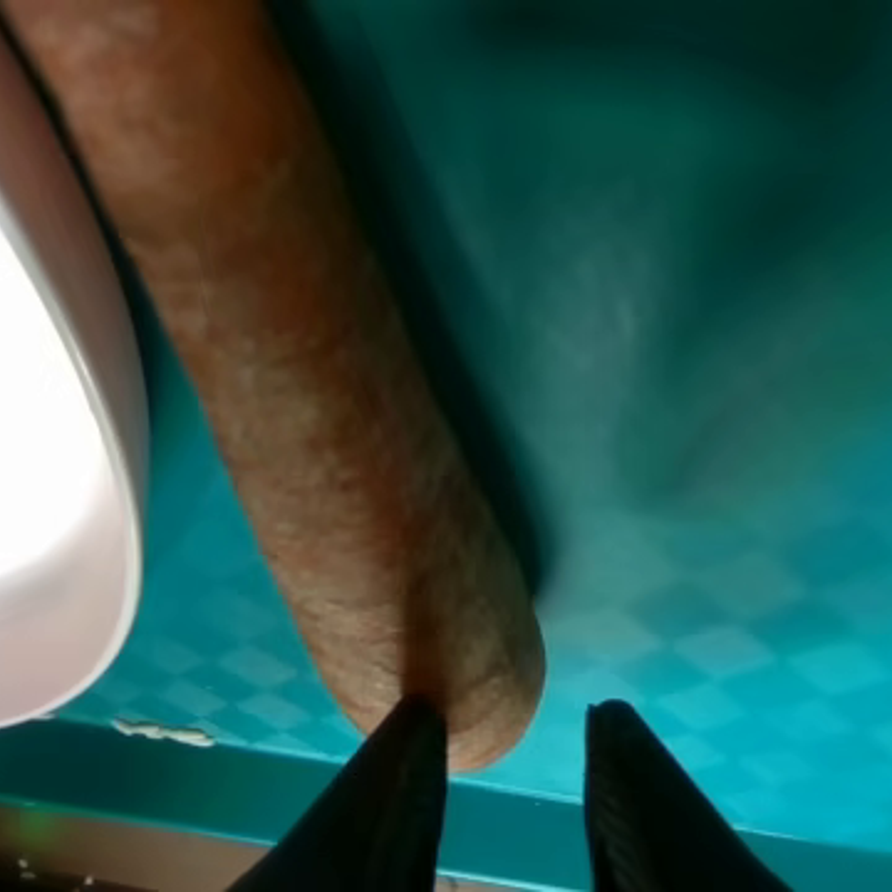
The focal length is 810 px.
**For horizontal alignment with the stationary gripper, must the teal tray at (853, 296) be moved to the left? True or false?**
True.

**For the gripper to back away from the teal tray at (853, 296), is the correct image-space direction up or down?**
down

